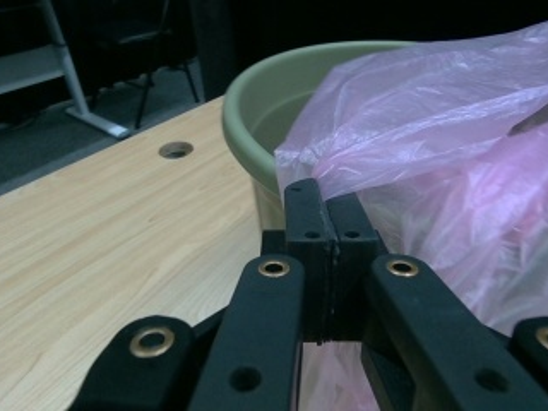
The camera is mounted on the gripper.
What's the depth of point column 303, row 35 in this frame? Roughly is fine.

133 cm

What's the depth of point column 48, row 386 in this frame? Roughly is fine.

28 cm

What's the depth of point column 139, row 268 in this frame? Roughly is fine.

37 cm

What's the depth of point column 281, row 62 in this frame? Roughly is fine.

25 cm

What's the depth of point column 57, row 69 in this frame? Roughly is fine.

187 cm

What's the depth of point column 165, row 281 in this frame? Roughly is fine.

35 cm

